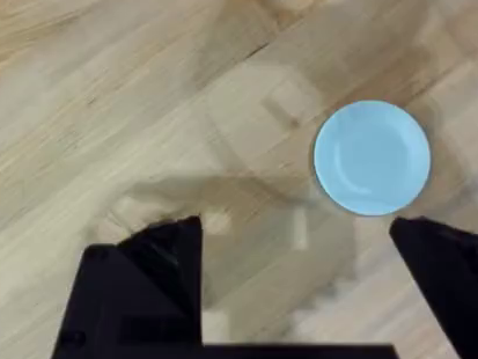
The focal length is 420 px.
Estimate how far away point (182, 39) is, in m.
0.434
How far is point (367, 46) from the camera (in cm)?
43.3
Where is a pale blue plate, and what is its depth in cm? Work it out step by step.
Pixel: (370, 152)
Edges: (314, 158), (429, 158)
Span in the image = 429 − 314 = 115 px
Real span ≈ 11.4 cm
Distance from the camera = focal length × real span ÷ span in the image = 420 × 11.4 ÷ 115 = 41.6 cm
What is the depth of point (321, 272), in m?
0.417
